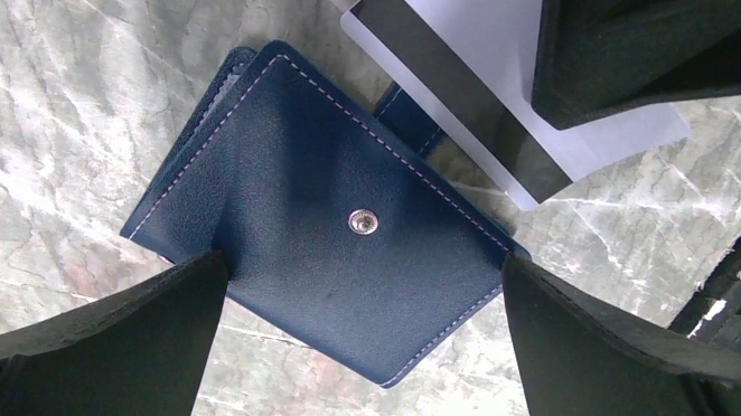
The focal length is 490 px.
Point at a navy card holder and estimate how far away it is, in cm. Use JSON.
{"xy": [293, 187], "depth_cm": 13.6}
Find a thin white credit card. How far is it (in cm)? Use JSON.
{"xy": [444, 21], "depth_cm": 12.1}
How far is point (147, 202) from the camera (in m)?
0.138
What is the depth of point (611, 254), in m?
0.171
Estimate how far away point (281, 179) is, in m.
0.135
